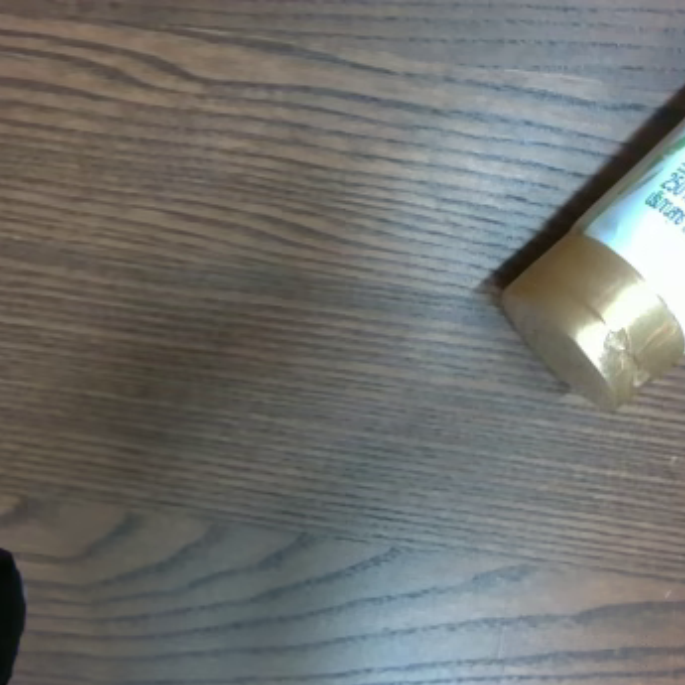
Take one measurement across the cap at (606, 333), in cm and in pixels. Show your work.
Physical span ≈ 4.5 cm
Edge pixels: (539, 258), (647, 380)
Apparent span = √((647 − 539)² + (380 − 258)²) = 163 px
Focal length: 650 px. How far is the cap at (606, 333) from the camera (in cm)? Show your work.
Depth = focal length × physical span / apparent span = 650 × 4.5 / 163 = 17.9 cm
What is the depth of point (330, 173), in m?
0.211
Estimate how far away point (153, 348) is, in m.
0.222
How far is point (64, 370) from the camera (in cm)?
22.5
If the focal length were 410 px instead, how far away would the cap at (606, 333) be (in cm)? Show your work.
Depth = focal length × physical span / apparent span = 410 × 4.5 / 163 = 11.3 cm
